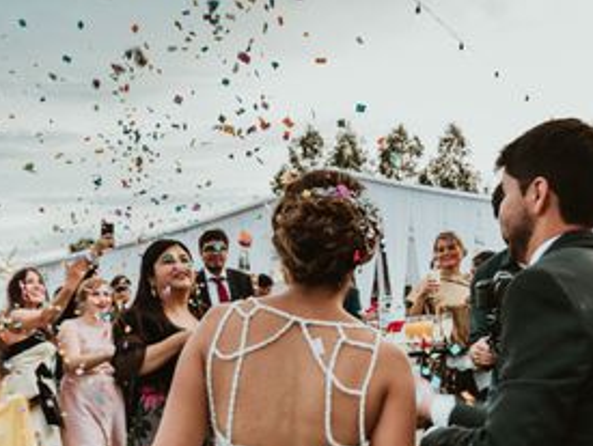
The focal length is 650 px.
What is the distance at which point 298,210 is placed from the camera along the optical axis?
72.8 inches

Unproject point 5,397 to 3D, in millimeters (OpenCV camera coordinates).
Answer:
(-2146, 1320, 5093)

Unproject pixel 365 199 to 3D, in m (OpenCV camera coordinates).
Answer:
(0.23, -0.07, 2.12)

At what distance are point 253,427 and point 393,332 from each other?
293cm

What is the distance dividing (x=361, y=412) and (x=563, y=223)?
0.75m

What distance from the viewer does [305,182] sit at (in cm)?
200

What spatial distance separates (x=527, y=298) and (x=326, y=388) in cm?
58

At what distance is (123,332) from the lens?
3874mm

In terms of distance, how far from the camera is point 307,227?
71.2 inches

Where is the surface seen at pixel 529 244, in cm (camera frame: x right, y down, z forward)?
(64, 6, 174)

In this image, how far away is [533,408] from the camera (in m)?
1.40

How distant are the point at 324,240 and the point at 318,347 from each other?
0.30 meters

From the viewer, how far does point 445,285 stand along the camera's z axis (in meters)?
6.03

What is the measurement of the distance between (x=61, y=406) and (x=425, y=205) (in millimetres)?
5292

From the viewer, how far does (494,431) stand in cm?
146

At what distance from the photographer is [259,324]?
6.01ft

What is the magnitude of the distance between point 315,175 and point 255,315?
48cm

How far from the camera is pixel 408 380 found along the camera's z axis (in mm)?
1732
